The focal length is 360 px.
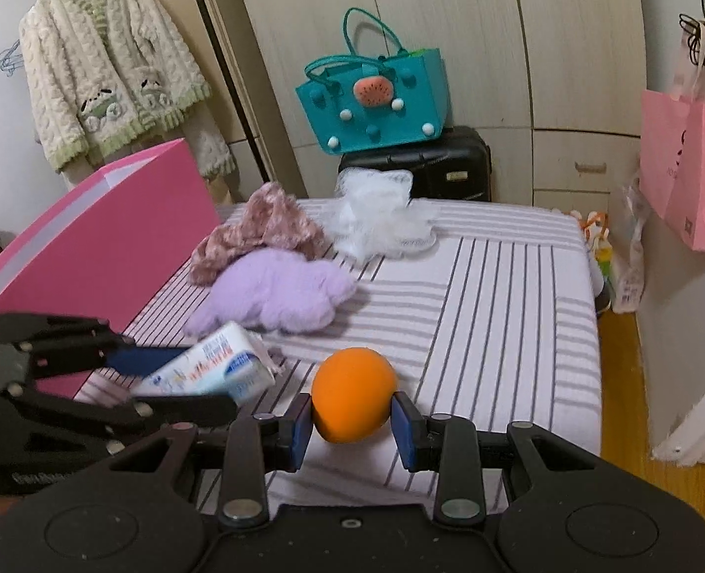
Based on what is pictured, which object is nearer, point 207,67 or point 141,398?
point 141,398

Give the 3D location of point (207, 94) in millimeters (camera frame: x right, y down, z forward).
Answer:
(-459, -629, 1009)

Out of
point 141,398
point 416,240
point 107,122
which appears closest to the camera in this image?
point 141,398

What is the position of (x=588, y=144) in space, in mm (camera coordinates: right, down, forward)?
(648, -408, 816)

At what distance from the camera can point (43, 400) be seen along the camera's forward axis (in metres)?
0.106

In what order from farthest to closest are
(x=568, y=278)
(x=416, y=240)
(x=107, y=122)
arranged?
(x=107, y=122) > (x=416, y=240) > (x=568, y=278)

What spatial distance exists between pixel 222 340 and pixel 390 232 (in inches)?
5.28

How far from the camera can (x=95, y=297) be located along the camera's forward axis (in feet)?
0.854

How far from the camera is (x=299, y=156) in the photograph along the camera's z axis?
1.093 m

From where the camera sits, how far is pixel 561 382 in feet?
0.545

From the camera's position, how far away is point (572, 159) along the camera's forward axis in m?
0.860

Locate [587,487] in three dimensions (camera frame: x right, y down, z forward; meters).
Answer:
(0.045, 0.037, 0.052)

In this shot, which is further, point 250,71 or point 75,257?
point 250,71

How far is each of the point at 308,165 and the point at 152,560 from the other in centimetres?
115.6

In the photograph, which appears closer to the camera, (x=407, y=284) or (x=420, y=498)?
(x=420, y=498)

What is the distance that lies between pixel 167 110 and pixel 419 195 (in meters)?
0.821

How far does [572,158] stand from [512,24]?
40.6cm

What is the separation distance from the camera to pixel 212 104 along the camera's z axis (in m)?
1.143

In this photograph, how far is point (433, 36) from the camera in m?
0.759

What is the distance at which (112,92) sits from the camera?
2.543ft

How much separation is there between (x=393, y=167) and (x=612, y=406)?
80.4 centimetres

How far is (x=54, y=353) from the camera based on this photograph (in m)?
0.145

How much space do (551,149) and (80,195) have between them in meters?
1.062
